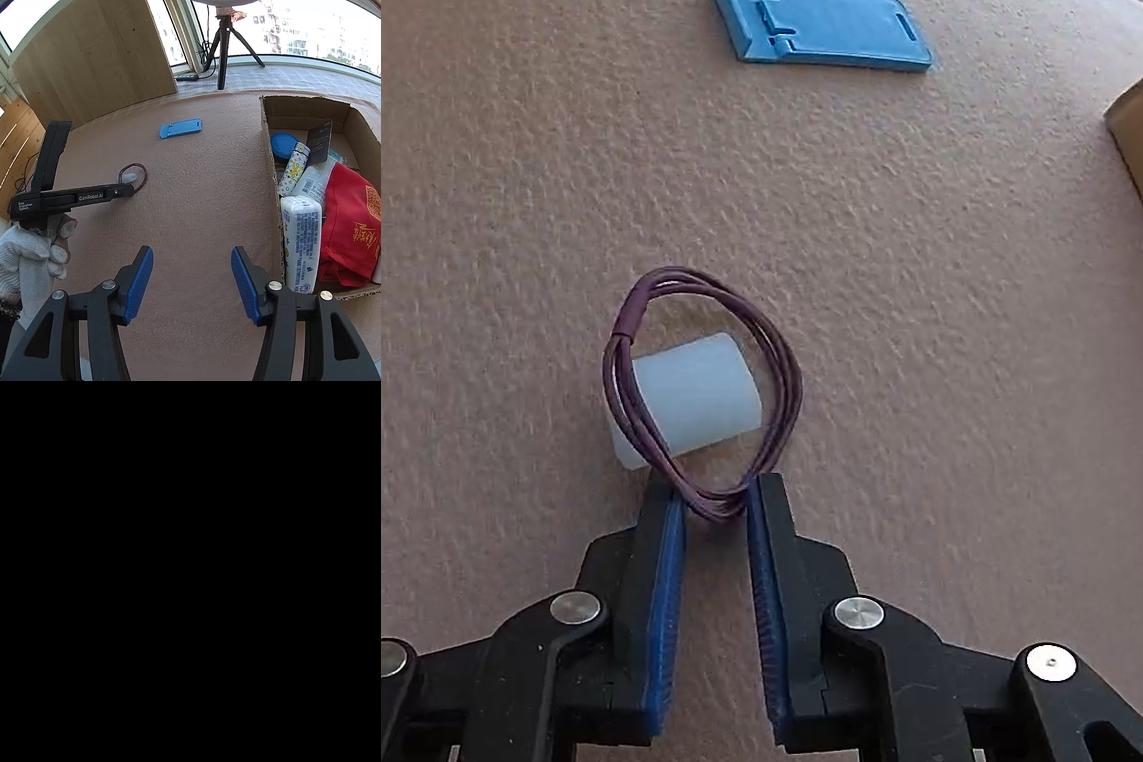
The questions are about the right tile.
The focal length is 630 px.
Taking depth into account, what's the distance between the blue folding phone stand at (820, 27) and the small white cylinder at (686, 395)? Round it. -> about 13 centimeters
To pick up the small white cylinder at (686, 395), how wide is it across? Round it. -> about 2 centimeters
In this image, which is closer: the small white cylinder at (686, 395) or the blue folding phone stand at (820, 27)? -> the small white cylinder
